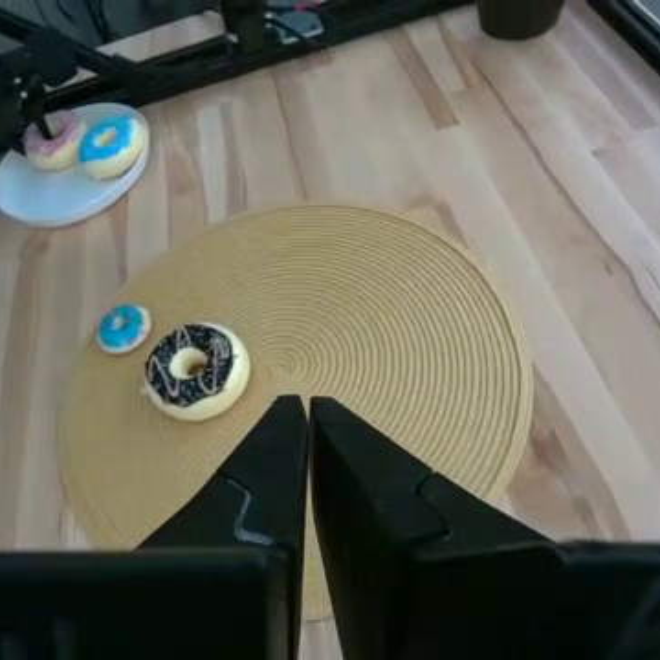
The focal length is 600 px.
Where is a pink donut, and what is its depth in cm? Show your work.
Pixel: (52, 154)
Edge pixels: (24, 140), (81, 140)
Apparent size = 81 - 24 = 57 px
Actual size ≈ 6.8 cm
Distance = focal length * actual size / apparent size = 600 * 6.8 / 57 = 71.6 cm
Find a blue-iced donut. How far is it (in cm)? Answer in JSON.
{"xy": [125, 323], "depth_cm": 52.4}
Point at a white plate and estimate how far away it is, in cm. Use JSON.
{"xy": [44, 198], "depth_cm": 66.8}
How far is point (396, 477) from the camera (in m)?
0.07
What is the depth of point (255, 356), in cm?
48.4
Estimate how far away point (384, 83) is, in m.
0.65
